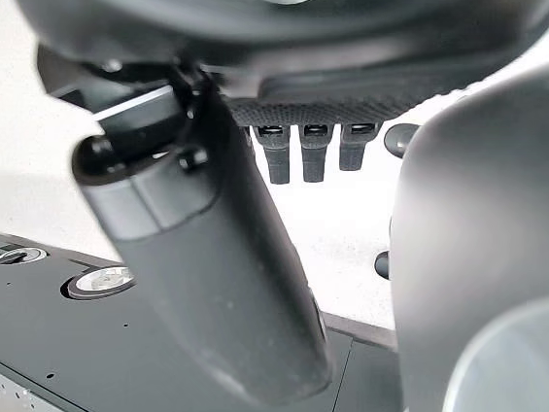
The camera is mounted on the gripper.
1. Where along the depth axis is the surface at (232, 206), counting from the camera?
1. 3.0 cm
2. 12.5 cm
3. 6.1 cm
3
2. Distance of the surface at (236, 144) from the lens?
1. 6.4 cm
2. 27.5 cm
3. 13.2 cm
1
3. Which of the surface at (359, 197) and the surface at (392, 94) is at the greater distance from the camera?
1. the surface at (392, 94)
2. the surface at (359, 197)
2
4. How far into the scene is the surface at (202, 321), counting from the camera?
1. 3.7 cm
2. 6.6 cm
2
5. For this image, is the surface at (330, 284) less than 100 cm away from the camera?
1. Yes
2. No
1
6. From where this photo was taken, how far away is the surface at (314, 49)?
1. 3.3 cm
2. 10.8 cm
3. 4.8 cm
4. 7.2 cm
3
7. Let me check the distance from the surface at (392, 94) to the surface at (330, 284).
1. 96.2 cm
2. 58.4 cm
2
